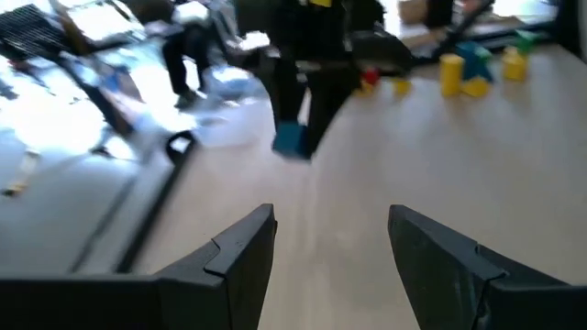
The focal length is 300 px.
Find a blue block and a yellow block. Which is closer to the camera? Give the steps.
Blue block: pixel (288, 146), depth ≈ 27.8 cm
Yellow block: pixel (451, 60), depth ≈ 49.2 cm
Comparison: 27.8 < 49.2
Closer to the camera: blue block
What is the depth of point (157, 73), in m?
2.98
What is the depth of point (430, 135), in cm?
46.4
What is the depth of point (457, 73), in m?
0.50
